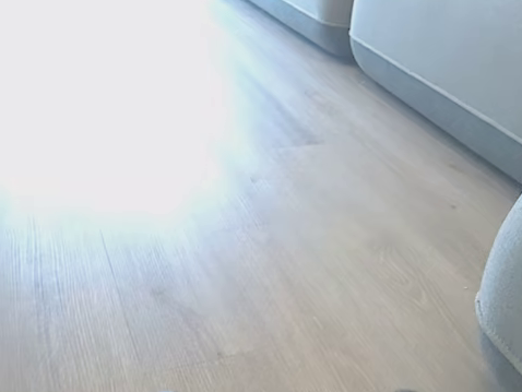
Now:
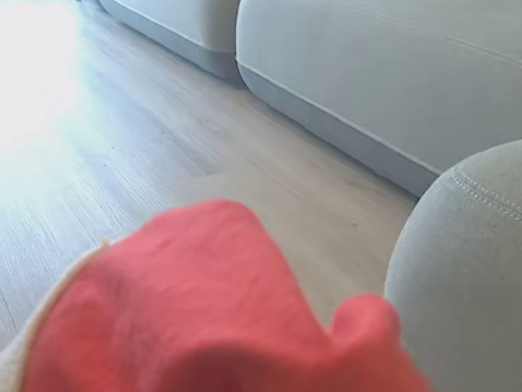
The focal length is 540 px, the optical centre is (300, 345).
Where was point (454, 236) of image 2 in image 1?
out of view
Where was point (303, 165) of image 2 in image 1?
[404, 144]
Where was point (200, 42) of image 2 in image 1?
[315, 15]
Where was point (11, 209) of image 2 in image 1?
[117, 157]
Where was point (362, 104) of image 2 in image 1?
[475, 84]
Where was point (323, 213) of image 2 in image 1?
[421, 192]
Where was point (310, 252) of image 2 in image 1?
[404, 229]
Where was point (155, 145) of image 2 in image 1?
[259, 112]
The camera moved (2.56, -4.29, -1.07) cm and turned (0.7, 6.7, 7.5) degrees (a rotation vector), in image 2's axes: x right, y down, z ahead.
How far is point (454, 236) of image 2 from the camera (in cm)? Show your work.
In image 1: out of view, so can't triangulate
Depth ≈ 51.7 cm
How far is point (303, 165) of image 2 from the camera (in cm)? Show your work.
In image 1: (404, 144)
Lens distortion: small
Corrected for the turn = (404, 144) rotated by (-0.7, -6.7, -7.5) degrees = (313, 146)
Parallax in y = 146 - 165 = -19 px
Pixels from centre = 146 - 345 = -199 px
Depth = (focal length · move down - pixels from centre · move ahead) / parallax = (540 · (-4.29) - (-199) · (-1.07)) / (-19) = (-2316.6 - 212.93) / (-19) = -2529.53 / (-19) = 133.1 cm
